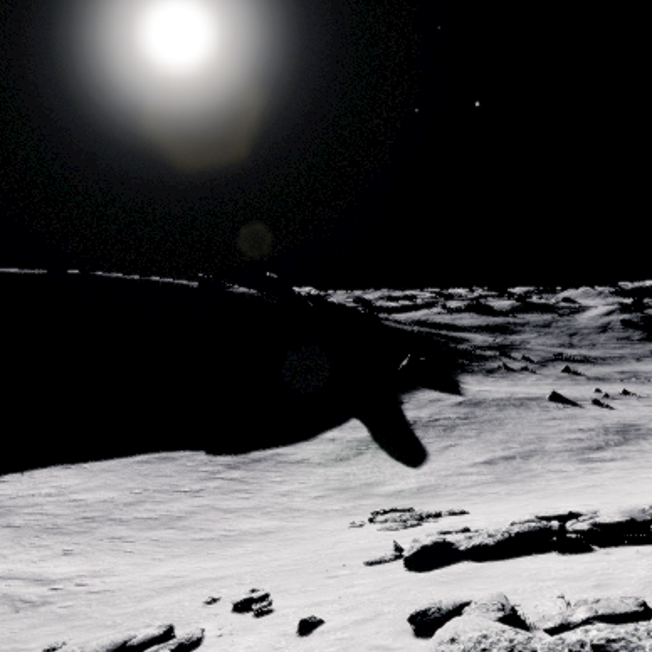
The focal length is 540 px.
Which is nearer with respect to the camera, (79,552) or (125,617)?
(125,617)

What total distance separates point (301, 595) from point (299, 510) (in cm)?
1882

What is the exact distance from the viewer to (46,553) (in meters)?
24.2

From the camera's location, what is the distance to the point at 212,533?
27570 mm

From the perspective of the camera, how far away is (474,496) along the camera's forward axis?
103 feet

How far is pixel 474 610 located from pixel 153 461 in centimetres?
4066

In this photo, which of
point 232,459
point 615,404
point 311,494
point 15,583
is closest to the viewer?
point 15,583

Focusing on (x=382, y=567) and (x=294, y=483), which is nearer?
(x=382, y=567)

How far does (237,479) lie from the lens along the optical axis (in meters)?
39.8

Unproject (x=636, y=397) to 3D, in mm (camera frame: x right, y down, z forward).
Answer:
(36483, 8615, 68528)

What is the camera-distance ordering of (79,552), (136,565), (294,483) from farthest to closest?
(294,483)
(79,552)
(136,565)

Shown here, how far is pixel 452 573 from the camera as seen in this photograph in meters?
12.3

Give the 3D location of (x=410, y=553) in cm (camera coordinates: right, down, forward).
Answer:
(198, 559, 1370)

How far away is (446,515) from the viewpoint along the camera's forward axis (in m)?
26.2

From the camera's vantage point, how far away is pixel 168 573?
2120 centimetres

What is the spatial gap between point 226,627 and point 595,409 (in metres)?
54.0

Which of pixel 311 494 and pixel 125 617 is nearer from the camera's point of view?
pixel 125 617

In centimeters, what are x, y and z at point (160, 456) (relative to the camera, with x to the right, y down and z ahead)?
(-1480, 1165, 4689)

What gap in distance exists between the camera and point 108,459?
46040mm

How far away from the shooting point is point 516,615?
29.9 feet

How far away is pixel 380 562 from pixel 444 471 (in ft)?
84.1

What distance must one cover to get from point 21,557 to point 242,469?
20.5 meters

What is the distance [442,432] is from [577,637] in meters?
46.2
